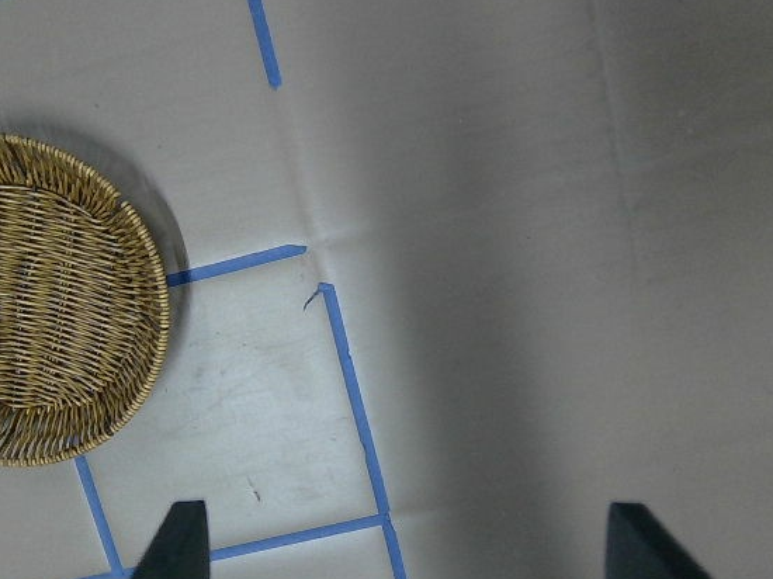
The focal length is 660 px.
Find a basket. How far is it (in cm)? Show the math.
Pixel: (6, 228)
Endpoints: (28, 139), (28, 464)
Span in pixels = 464 − 139 = 325 px
Physical span ≈ 24.3 cm
Depth = focal length × physical span ÷ span in pixels = 660 × 24.3 ÷ 325 = 49.3 cm
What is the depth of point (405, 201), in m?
0.498
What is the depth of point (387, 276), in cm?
50.9
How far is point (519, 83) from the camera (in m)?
0.479
